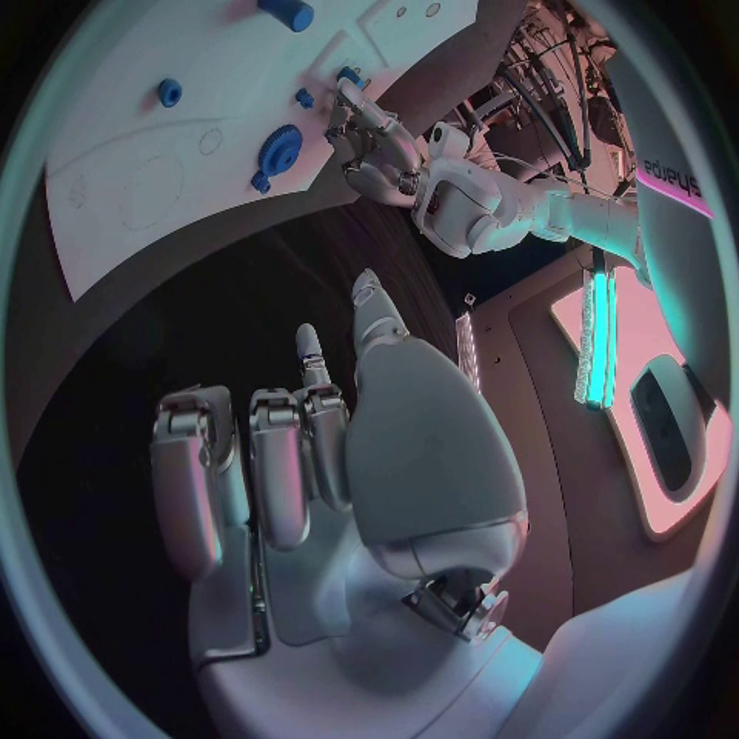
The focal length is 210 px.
Looking at point (514, 279) and point (228, 171), the camera sits closer to point (228, 171).
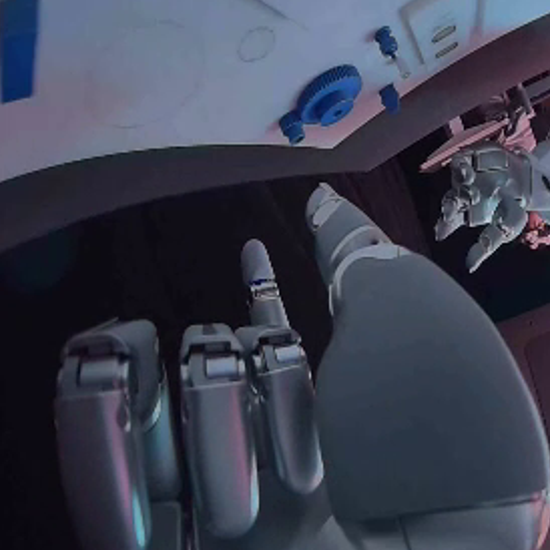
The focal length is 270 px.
Looking at point (466, 137) and the board located at (159, 81), the camera sits closer to the board located at (159, 81).
